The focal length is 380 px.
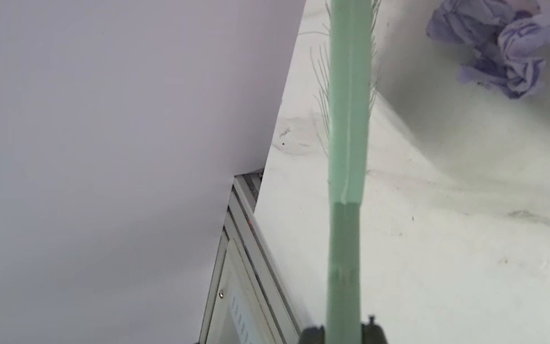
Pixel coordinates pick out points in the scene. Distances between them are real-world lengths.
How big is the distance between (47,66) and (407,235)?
0.293 meters

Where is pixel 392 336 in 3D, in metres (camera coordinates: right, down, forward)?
(0.070, 0.089, 0.225)

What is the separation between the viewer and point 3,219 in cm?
38.7

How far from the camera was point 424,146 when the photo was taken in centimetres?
19.1

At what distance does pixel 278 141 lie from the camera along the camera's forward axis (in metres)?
0.349

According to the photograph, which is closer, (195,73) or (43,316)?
(195,73)

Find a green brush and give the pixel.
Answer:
(349,35)

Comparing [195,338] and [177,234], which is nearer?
[177,234]

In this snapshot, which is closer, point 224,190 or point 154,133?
point 154,133

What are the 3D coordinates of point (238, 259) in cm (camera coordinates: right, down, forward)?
(-3.6, 8.8, 44.4)

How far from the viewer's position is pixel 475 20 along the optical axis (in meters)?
0.140

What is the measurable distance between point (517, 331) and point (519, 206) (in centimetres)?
5.0

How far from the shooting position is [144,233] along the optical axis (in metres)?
0.458

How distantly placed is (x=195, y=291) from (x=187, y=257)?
6.5 cm

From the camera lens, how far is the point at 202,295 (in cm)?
55.4

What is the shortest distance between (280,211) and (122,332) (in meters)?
0.305

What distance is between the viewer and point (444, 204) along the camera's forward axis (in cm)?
18.3

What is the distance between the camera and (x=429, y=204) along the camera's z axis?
0.191 metres
